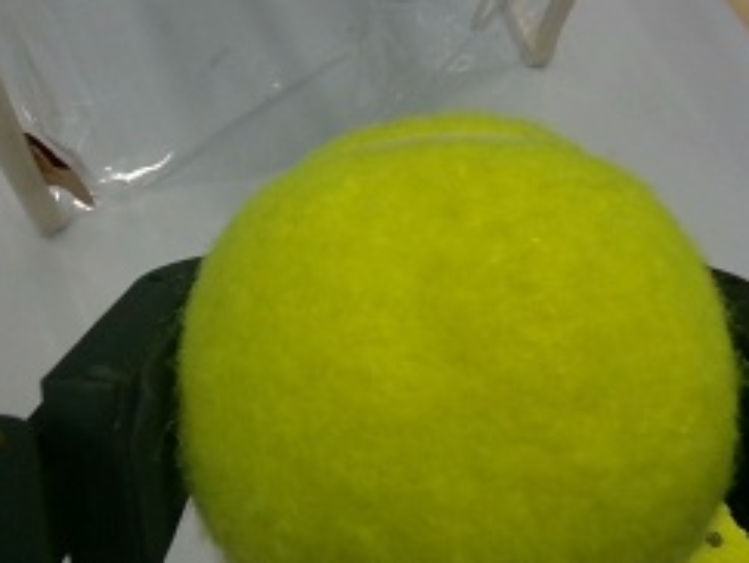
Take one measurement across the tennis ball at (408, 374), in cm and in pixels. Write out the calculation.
Actual size ≈ 5.7 cm
Endpoints: (181, 374), (738, 374)
Size in pixels = 738 - 181 = 557 px
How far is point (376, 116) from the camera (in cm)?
28.9
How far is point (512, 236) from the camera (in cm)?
6.2
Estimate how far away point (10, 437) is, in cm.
6.4
